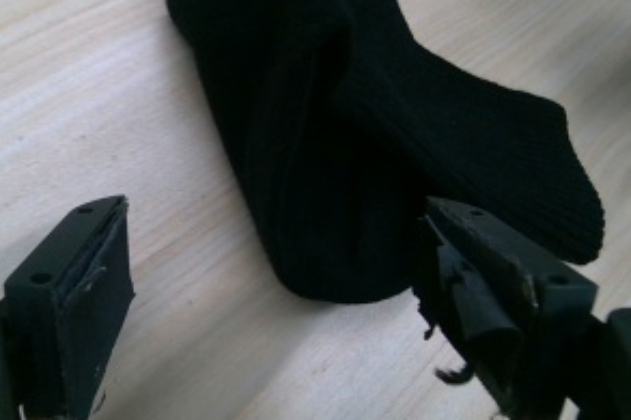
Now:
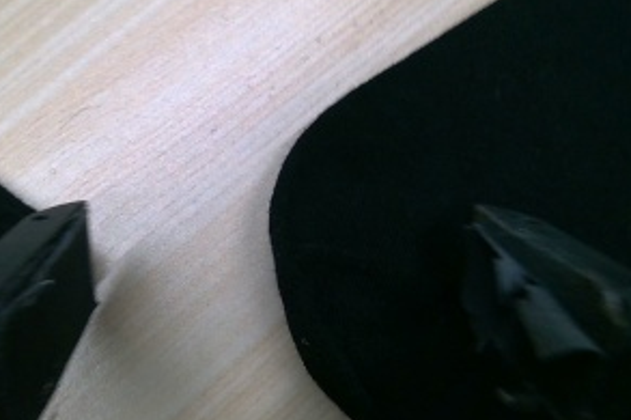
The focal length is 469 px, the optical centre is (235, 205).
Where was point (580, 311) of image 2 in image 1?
on the gripper
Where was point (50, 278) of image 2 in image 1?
on the gripper
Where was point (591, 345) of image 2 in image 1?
on the gripper
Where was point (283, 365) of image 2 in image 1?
out of view
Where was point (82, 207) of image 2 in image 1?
on the gripper
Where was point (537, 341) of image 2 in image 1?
on the gripper
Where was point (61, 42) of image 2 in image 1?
out of view
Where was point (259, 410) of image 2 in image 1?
out of view
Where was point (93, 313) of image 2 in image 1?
on the gripper
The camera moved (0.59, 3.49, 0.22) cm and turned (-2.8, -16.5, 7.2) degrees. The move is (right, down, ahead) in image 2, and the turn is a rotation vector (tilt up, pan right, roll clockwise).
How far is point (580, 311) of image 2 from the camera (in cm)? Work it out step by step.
Match in image 1: it moves with the camera, so can't triangulate
Depth by eye ≈ 6.5 cm
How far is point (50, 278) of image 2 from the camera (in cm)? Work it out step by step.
Match in image 1: it moves with the camera, so can't triangulate
Depth by eye ≈ 7.3 cm
